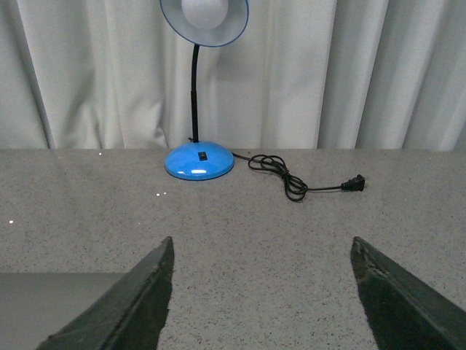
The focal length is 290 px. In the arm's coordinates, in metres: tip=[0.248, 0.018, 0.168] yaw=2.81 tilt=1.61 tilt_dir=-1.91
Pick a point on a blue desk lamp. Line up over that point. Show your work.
Blue desk lamp: pixel (212, 23)
Going straight down, the gripper lands: below the image
Offset right in the image ~ -0.034 m
Offset up in the image ~ 0.354 m
Image right, in the arm's axes = (cos(yaw), sin(yaw)) = (cos(2.81), sin(2.81)) = (-0.946, 0.326)
Image up, in the arm's axes = (-sin(yaw), cos(yaw)) = (-0.326, -0.946)
Move = offset right * image right + offset up * image up = -0.034 * (-0.946, 0.326) + 0.354 * (-0.326, -0.946) = (-0.083, -0.346) m
New position = tip + move = (0.248, 0.018) + (-0.083, -0.346) = (0.165, -0.328) m
Distance to move = sqrt((-0.083)**2 + (-0.346)**2) = 0.356 m
Lined up to begin with (within 0.02 m)? 0.356 >= 0.02, so no
